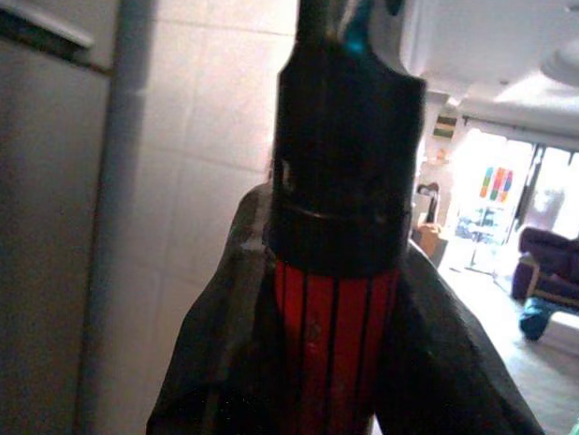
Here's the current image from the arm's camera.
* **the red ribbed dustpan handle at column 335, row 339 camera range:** 61 millimeters
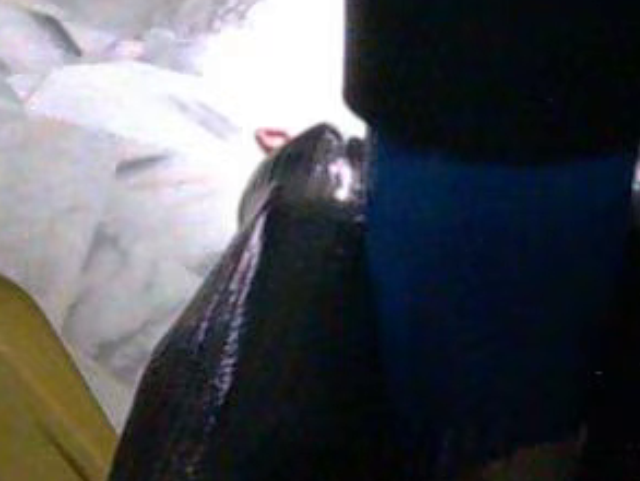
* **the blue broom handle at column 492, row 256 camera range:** 63 millimeters
